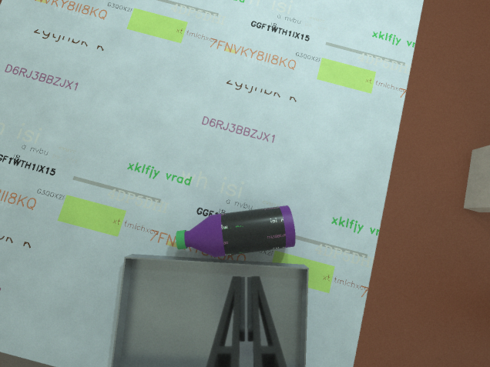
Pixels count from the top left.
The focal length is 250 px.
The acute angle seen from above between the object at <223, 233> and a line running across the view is 7°.
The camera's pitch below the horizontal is 83°.
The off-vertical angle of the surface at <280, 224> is 79°.
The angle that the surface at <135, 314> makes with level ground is 0°.
